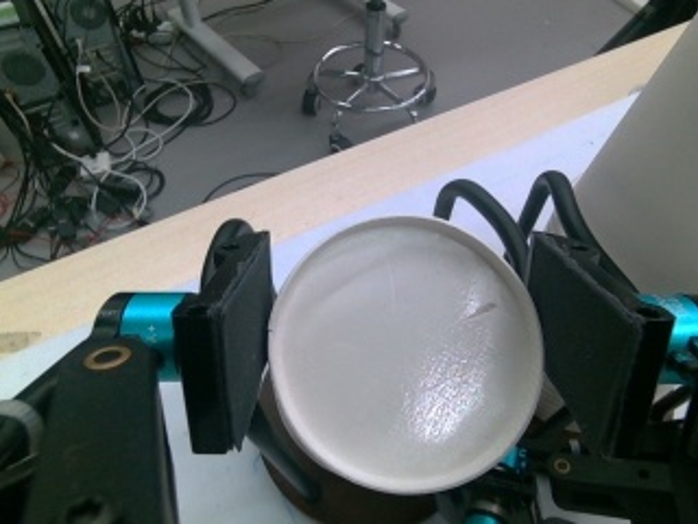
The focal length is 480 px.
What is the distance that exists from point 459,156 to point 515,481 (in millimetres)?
273

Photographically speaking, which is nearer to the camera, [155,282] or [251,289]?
[251,289]

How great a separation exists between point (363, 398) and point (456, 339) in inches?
0.85

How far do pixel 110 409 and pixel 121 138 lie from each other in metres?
1.451

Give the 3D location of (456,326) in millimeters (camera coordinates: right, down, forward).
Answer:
(22, 13, 94)

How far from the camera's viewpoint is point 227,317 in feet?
0.254

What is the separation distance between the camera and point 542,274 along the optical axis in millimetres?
102

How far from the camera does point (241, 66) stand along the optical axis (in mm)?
1424

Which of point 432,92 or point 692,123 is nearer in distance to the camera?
point 692,123

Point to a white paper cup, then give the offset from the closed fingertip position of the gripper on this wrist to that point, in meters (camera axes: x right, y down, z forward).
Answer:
(408,352), offset (0.000, 0.010, -0.021)

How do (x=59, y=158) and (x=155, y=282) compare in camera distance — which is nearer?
(x=155, y=282)

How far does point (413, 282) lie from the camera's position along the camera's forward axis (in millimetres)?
97

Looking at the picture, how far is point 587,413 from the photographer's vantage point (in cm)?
8.2

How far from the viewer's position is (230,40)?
1.622m

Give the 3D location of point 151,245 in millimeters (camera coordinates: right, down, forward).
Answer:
(-135, -11, 326)

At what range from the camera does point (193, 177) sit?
1.252 metres

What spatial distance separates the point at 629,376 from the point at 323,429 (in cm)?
5.3

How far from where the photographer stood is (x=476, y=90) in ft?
4.803
